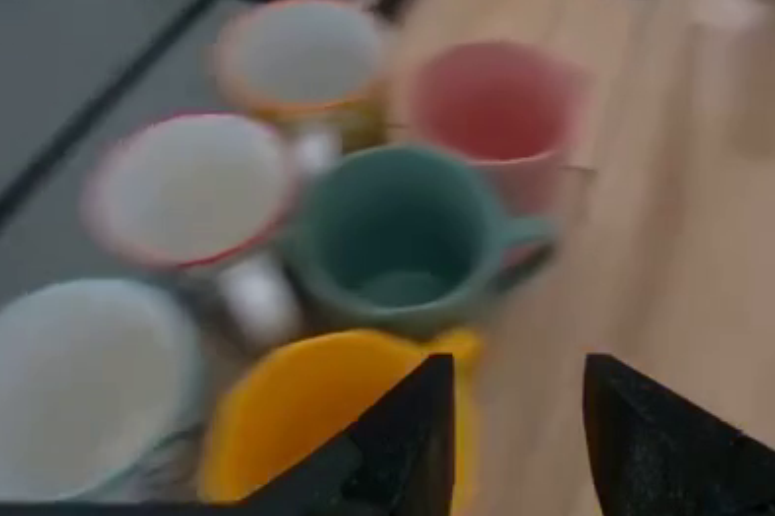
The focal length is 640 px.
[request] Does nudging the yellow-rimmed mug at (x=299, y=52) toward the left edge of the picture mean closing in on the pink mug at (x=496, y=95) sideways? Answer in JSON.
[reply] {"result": "no"}
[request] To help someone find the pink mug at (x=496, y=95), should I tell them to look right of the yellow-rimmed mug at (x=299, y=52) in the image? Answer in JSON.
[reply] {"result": "yes"}
